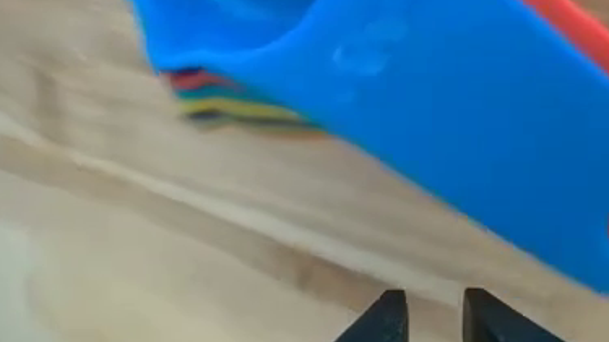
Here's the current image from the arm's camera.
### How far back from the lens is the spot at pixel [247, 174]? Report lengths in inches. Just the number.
7.8

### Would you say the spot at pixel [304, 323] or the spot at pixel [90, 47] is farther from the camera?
spot at pixel [90, 47]

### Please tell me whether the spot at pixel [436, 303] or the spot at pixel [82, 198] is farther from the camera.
spot at pixel [82, 198]

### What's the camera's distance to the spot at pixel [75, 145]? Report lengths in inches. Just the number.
9.5

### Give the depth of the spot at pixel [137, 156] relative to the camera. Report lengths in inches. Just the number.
8.8

